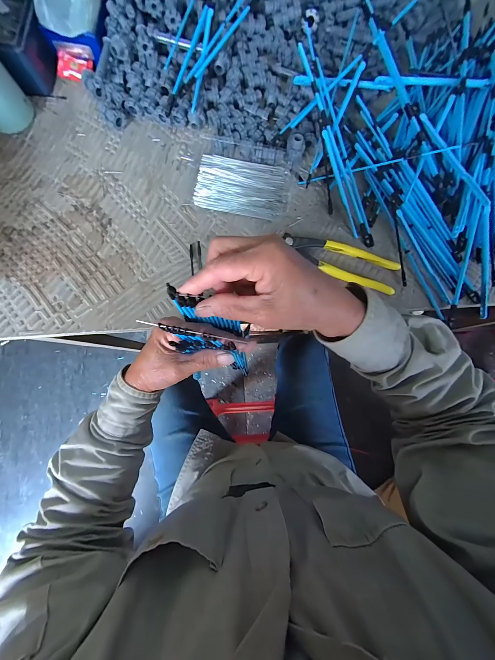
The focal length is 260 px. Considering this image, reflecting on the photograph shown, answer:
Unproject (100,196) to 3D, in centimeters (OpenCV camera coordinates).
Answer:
(-20.1, -18.4, 36.1)

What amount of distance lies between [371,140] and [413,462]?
407 mm

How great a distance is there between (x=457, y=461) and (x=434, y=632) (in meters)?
0.127

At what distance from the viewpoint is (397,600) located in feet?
0.526

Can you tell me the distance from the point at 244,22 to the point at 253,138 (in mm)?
173

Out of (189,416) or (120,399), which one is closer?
(120,399)

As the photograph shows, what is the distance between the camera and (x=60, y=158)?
0.365 metres

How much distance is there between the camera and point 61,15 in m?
0.326

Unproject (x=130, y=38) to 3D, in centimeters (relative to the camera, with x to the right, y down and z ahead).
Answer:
(-15.8, -39.5, 35.5)

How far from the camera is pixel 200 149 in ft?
1.240

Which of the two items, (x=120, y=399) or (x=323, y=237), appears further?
(x=323, y=237)

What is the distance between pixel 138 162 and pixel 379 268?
369 millimetres

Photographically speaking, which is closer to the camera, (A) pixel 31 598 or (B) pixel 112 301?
(A) pixel 31 598

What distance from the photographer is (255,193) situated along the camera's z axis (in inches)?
14.55

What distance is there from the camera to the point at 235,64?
1.235 feet

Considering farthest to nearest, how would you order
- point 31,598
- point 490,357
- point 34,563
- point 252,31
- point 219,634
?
point 490,357
point 252,31
point 34,563
point 31,598
point 219,634

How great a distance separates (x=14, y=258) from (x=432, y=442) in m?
0.523

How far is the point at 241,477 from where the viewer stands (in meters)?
0.391

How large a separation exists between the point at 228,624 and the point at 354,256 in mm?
370

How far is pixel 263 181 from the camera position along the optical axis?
37.1 cm

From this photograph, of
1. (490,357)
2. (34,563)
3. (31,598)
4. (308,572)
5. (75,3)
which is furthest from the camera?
(490,357)

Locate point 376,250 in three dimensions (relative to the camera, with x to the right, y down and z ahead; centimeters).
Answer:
(18.4, -11.3, 37.4)

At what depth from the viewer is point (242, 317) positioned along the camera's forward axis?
202mm
